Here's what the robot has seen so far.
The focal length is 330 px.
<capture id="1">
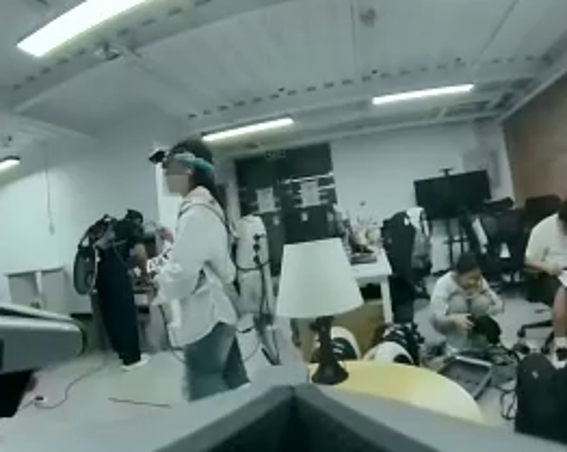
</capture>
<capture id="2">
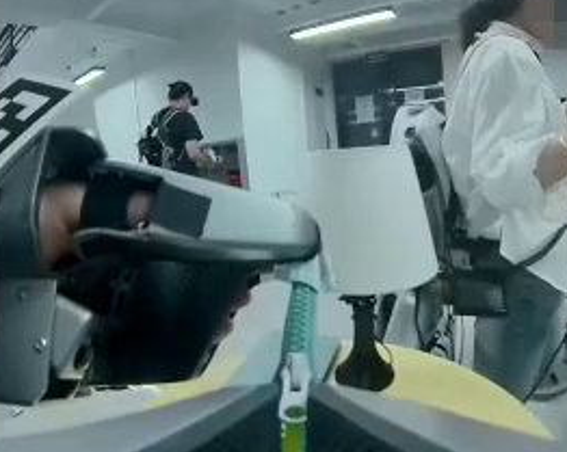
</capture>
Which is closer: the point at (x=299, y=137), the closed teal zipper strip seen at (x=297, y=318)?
closed teal zipper strip seen at (x=297, y=318)
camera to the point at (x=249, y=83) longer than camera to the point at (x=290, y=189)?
no
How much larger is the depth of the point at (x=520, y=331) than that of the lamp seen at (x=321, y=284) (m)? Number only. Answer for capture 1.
1.55
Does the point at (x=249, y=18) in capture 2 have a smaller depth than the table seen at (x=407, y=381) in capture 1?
no
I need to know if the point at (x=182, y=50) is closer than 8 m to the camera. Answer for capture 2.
yes
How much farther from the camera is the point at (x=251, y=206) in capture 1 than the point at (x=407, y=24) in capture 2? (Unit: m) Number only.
1.87
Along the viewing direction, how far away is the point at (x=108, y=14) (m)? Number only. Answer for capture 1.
1.63
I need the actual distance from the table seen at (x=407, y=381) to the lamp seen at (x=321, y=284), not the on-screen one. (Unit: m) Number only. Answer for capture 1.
0.33
